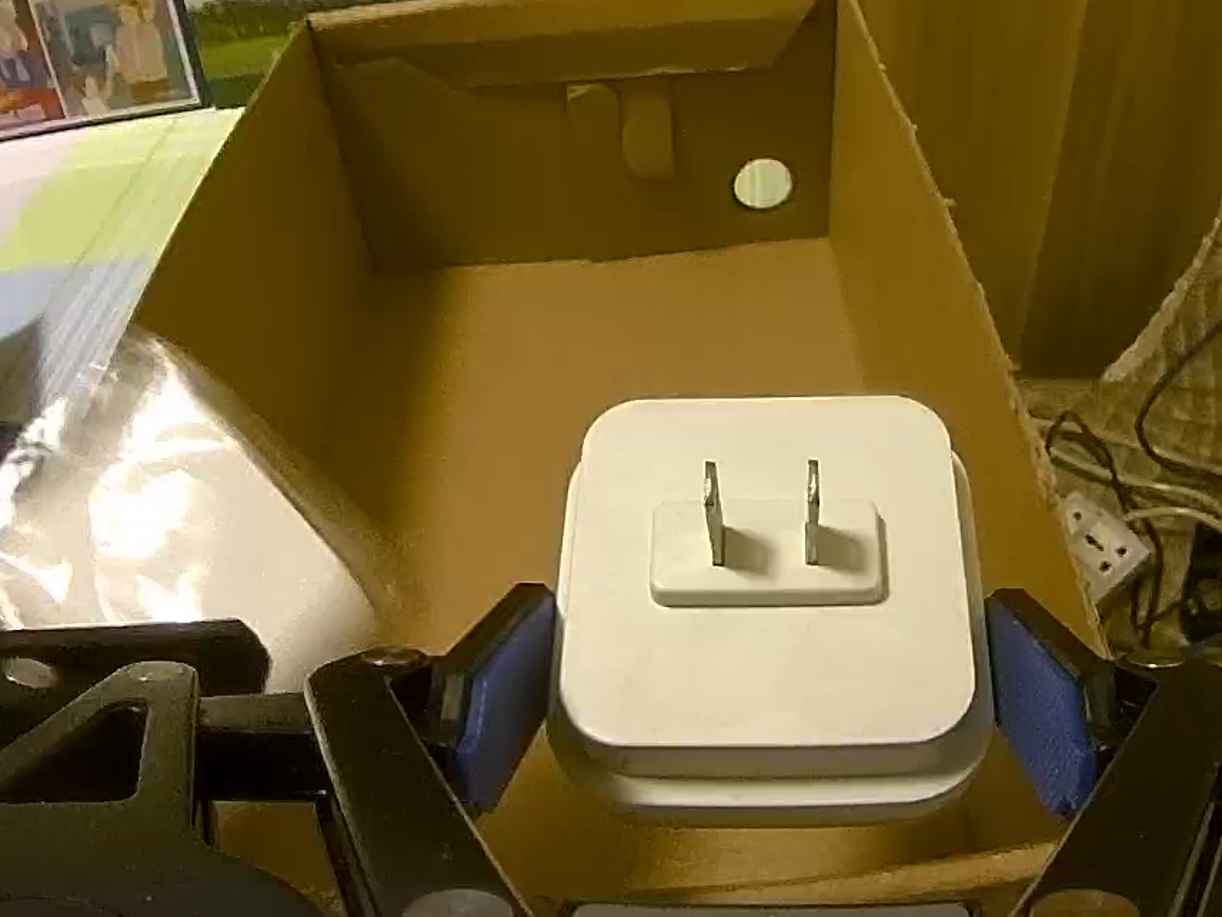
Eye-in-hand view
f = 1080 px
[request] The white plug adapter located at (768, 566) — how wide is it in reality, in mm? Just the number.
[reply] 53
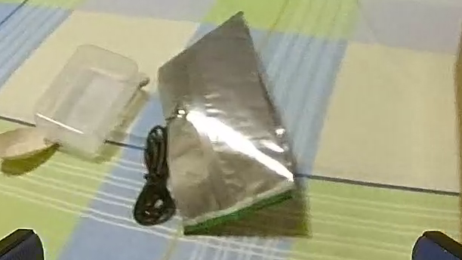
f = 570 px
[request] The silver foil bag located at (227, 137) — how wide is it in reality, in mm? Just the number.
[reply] 78
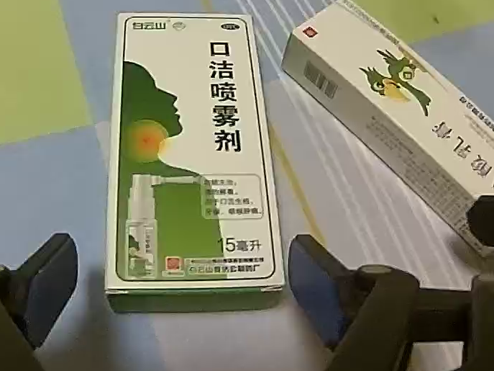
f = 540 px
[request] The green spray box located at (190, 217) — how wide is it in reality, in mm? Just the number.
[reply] 56
